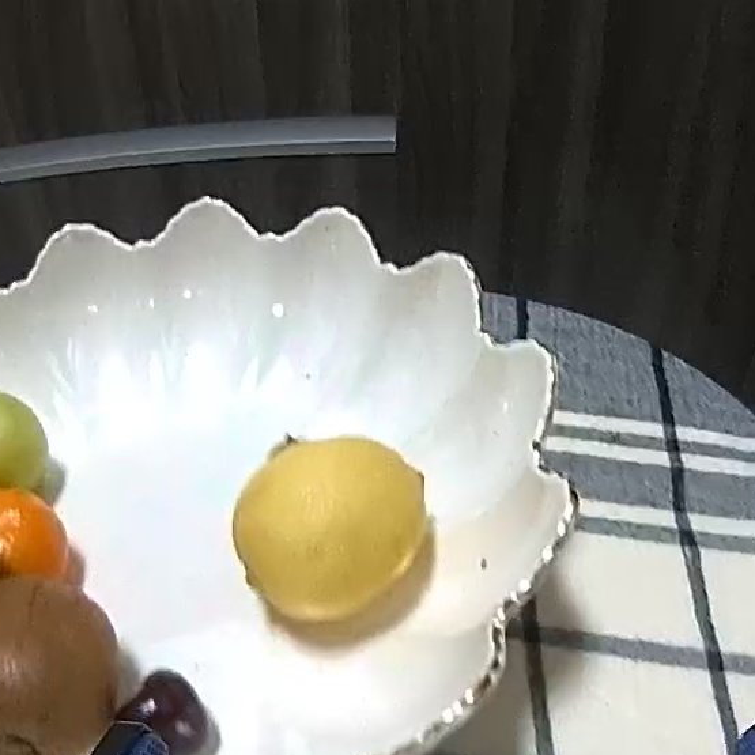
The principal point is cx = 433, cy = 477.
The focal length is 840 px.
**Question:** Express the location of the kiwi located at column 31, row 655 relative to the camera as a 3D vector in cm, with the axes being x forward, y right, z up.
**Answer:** (21.0, -11.5, -4.3)

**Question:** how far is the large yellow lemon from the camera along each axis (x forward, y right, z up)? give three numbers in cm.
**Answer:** (24.0, -3.5, -0.7)

